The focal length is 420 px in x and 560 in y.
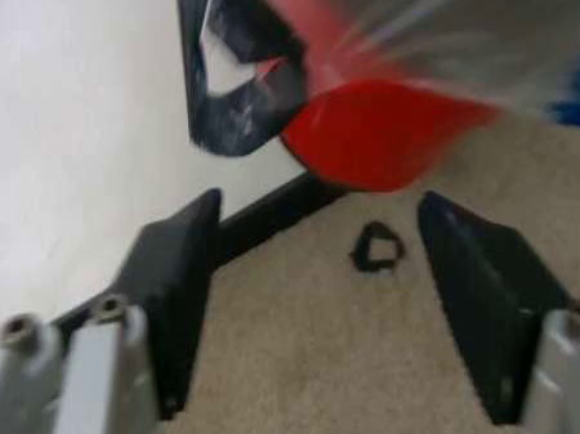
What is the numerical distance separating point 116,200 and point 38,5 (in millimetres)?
177

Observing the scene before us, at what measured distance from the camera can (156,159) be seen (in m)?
0.498

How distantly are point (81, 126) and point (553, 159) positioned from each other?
55.6 centimetres

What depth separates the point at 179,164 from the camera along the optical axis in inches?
19.95

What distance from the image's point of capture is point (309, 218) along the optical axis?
0.571m

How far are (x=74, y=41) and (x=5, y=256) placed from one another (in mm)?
230

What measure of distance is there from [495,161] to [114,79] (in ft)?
1.524

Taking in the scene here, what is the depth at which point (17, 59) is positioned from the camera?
42.4cm

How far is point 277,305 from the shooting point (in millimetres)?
505

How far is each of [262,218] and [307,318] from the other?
0.129 meters

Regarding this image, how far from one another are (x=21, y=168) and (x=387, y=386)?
0.437m

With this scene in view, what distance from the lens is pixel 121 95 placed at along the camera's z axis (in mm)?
460

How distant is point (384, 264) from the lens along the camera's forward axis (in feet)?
1.605

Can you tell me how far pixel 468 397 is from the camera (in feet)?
1.241

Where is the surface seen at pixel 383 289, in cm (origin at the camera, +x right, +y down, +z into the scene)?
(10.6, 6.1, 47.2)

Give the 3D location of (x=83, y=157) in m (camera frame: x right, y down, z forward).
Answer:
(-0.238, -0.051, 0.480)

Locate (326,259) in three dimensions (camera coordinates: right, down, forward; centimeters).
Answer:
(4.6, 4.0, 52.1)

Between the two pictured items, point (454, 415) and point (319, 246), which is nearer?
point (454, 415)

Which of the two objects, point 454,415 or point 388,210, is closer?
point 454,415

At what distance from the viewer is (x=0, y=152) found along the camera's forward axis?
0.458 metres
